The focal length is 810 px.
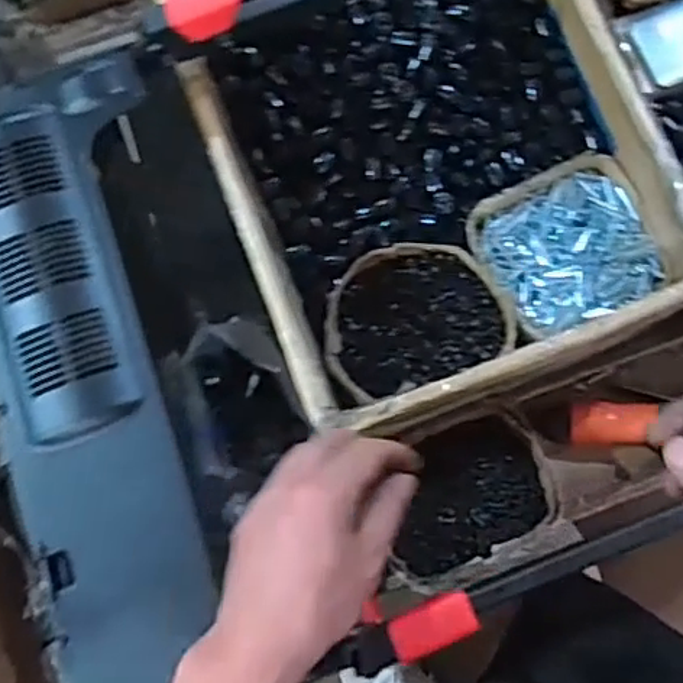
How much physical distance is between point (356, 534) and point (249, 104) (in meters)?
0.45

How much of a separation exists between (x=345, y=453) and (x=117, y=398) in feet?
0.62

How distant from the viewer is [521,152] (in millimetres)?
753

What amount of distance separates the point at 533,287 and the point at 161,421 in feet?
1.15

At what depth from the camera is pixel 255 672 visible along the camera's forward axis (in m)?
0.43

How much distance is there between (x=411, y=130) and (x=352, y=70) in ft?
0.27

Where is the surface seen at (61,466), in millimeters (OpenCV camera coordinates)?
(-191, 84, 597)

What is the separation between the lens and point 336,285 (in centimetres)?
73.6

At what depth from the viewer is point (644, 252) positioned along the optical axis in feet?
2.33

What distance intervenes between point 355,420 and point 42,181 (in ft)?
0.96

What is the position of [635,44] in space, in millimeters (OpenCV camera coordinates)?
(284, -287, 732)

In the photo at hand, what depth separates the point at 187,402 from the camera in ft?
2.37

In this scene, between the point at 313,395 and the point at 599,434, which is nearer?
the point at 313,395

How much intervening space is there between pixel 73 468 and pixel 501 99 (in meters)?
0.50

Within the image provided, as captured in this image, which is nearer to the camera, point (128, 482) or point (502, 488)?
point (128, 482)

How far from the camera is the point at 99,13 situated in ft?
3.17

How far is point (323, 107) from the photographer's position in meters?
0.79

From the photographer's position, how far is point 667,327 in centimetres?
79.0

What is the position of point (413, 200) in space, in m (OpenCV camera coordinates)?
(0.072, -0.139, 0.778)

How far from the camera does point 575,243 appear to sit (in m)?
0.73

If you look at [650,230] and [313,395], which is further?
[650,230]
